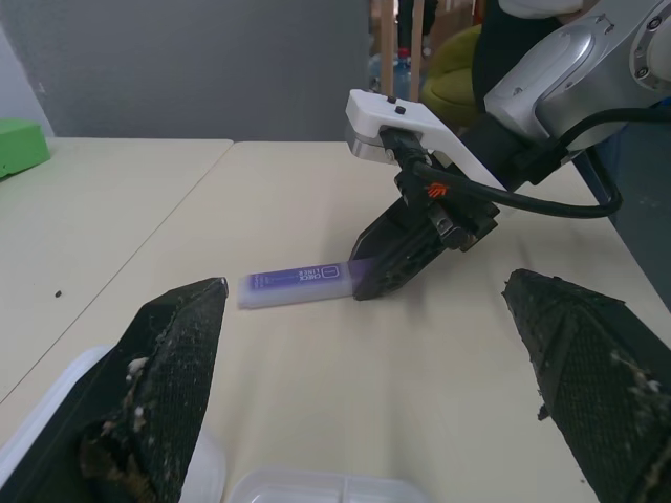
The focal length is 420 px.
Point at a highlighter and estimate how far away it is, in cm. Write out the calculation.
Location: (295, 286)
Opposite edges: (238, 294), (363, 276)
Span in pixels = √((363 - 238)² + (294 - 276)²) = 126 px
True span ≈ 8.8 cm
Depth = focal length × true span / span in pixels = 420 × 8.8 / 126 = 29.3 cm
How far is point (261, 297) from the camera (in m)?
0.286
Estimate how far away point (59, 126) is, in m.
0.800
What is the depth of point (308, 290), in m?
0.284
